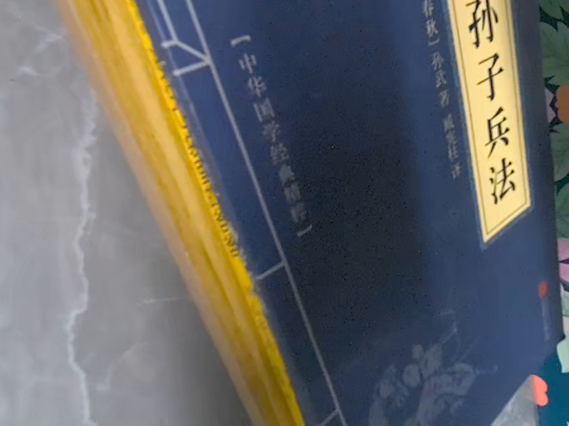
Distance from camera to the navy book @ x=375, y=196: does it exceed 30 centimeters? no
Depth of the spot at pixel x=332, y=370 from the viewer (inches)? 5.4 inches
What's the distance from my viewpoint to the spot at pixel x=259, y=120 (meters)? 0.113 meters
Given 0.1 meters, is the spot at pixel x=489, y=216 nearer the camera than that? no
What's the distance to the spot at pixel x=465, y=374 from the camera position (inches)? 6.8 inches
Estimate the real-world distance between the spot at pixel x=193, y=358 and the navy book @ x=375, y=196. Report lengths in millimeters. 97 millimeters
